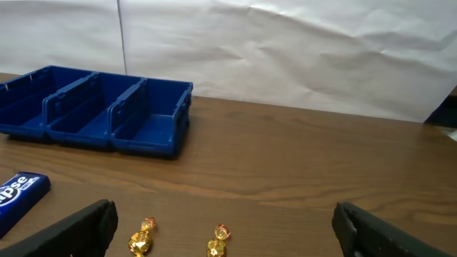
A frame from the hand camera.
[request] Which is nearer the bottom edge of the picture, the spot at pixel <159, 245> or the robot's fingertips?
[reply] the spot at pixel <159, 245>
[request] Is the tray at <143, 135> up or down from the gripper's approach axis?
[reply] down
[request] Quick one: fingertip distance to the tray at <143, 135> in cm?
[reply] 36.7cm
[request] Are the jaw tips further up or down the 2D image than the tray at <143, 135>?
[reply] down
